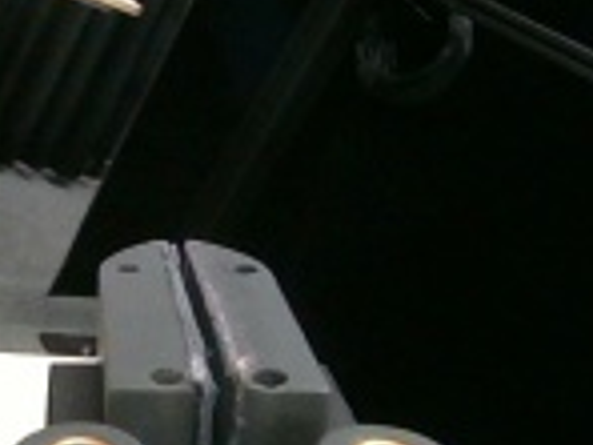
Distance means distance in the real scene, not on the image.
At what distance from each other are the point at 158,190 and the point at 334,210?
35.2 centimetres

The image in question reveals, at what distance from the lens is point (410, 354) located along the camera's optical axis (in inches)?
64.84

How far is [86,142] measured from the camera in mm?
2795

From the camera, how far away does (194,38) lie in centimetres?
161.4

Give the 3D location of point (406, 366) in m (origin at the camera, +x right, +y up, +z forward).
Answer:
(0.189, -0.262, 1.647)

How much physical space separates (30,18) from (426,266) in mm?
1403

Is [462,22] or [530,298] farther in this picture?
[462,22]

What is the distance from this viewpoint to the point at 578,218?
1499 millimetres

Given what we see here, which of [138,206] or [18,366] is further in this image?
[138,206]

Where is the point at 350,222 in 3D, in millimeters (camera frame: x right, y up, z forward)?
(95, -1, 1761)

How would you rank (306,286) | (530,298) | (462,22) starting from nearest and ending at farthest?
1. (530,298)
2. (462,22)
3. (306,286)

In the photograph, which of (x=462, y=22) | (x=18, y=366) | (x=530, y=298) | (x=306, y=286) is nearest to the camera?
(x=18, y=366)

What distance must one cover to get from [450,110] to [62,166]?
1.53 meters

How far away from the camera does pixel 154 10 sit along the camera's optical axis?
268.6 cm

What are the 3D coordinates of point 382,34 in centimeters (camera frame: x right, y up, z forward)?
(15.3, 36.1, 176.4)

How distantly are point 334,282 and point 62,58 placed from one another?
1238mm

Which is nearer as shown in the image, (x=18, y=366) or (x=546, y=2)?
(x=18, y=366)

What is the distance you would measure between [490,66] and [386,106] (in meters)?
0.20

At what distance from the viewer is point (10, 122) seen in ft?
8.40

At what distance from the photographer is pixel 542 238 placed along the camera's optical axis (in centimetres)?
153.0

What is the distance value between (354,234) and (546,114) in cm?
40.6

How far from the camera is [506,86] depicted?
160.5cm

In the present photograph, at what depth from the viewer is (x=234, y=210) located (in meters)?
1.80
